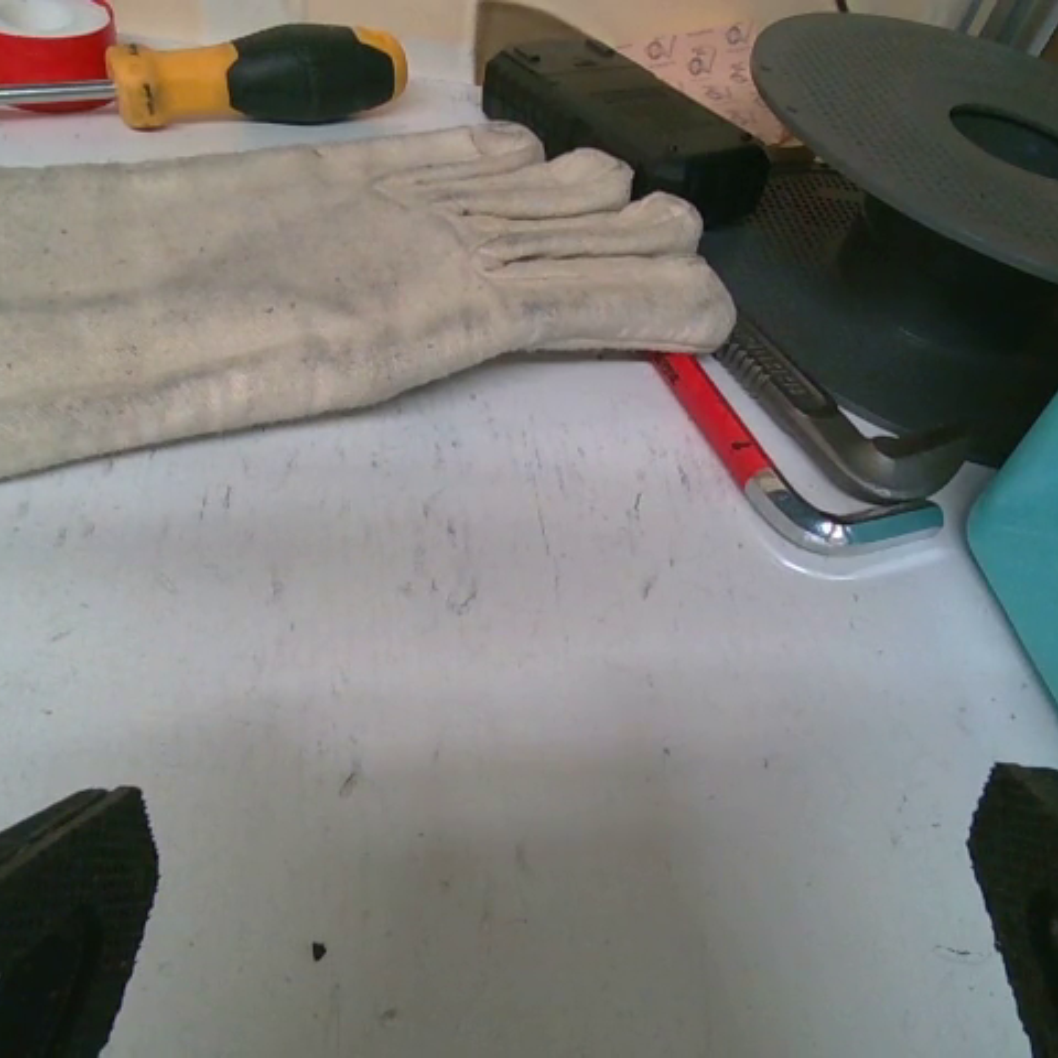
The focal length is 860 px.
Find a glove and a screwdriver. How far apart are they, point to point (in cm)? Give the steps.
Glove: pixel (45, 318), depth ≈ 21.5 cm
Screwdriver: pixel (289, 76), depth ≈ 31.2 cm
Gap in the image plane ≈ 11.7 cm
Depth gap = 31.2 - 21.5 = 9.7 cm
Distance = sqrt(gap in the image plane^2 + depth gap^2) = sqrt(11.7^2 + 9.7^2) = 15.2 cm
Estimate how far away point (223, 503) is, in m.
0.203
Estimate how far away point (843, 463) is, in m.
0.243
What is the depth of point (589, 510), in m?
0.227
